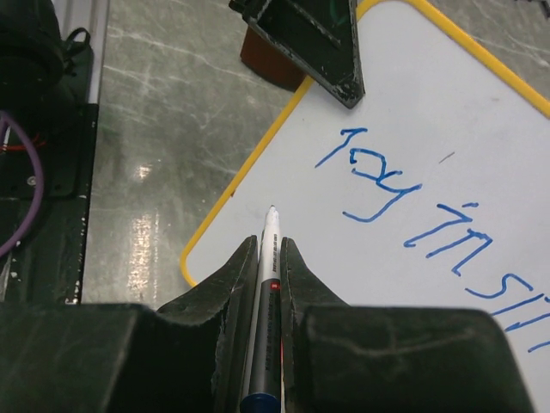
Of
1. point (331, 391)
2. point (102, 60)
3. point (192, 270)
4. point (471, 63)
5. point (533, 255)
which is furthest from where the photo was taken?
point (102, 60)

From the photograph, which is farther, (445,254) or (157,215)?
(157,215)

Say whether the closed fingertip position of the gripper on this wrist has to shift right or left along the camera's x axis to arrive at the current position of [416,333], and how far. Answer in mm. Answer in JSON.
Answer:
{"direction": "right", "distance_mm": 18}

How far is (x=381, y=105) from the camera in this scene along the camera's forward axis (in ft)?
0.725

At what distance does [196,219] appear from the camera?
1.206 ft

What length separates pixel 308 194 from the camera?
252mm

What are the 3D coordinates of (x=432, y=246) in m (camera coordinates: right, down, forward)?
(0.107, 0.029, 0.240)

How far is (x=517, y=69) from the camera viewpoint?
20.73 inches

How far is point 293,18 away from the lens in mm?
203

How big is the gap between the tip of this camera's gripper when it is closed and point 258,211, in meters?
0.120

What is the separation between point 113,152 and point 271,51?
0.218 m

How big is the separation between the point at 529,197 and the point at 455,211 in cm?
4.5

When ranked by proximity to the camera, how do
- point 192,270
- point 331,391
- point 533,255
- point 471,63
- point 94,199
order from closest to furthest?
point 331,391, point 471,63, point 533,255, point 192,270, point 94,199

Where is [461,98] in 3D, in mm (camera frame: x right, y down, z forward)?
(111, -66, 208)

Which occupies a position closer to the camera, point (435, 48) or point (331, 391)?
point (331, 391)

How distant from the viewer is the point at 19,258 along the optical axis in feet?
1.064

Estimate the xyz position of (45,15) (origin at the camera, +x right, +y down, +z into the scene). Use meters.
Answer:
(-0.195, -0.157, 0.277)

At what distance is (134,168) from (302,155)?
0.222 m

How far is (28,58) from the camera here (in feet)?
0.858

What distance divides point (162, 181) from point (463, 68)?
0.303 metres

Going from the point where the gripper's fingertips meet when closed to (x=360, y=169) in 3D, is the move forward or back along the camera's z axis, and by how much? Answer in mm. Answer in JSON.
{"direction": "forward", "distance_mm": 88}

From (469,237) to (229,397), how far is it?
8.28 inches

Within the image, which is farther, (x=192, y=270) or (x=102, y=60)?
(x=102, y=60)

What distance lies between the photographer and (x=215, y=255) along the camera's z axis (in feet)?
0.952

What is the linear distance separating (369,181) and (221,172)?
0.202m

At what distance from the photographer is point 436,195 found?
0.754 feet

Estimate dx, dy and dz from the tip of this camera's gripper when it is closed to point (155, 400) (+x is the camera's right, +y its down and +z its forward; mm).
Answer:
(-10, 6, -107)
